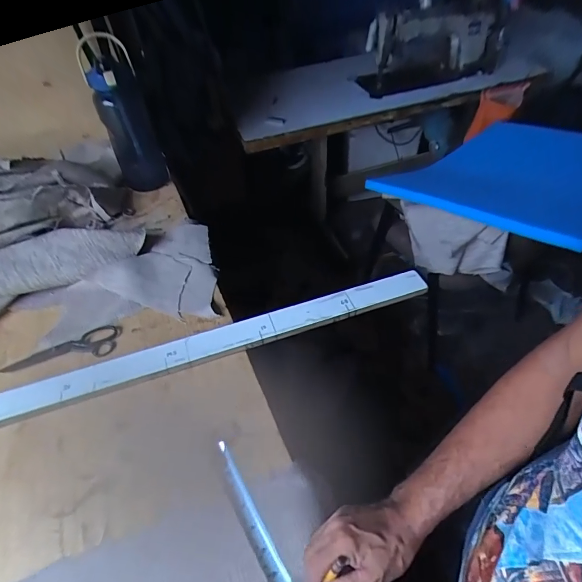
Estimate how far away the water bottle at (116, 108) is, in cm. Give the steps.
Endpoints: (92, 32), (154, 190)
True size ≈ 40.3 cm
Size in the image = √((154 - 92)² + (190 - 32)²) = 170 px
Focal length ≈ 380 px
Depth = focal length · true size / size in the image = 380 · 40.3 / 170 = 90.1 cm
